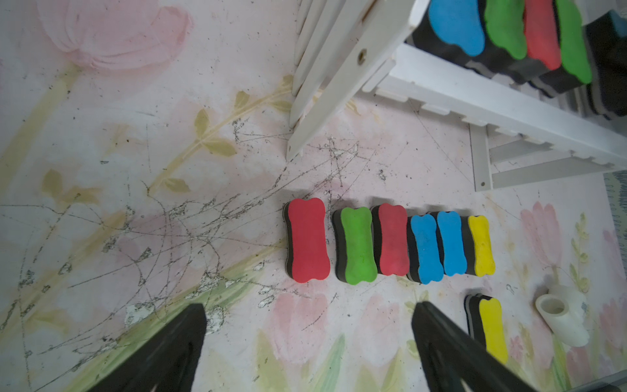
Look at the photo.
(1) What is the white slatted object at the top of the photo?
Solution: A rack.
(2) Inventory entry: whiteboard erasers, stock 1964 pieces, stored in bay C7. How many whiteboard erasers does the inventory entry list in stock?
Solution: 1964 pieces
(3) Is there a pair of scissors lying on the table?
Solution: No, none is visible.
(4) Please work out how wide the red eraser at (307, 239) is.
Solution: 4cm.
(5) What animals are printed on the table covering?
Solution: No animals; it has a flower print.
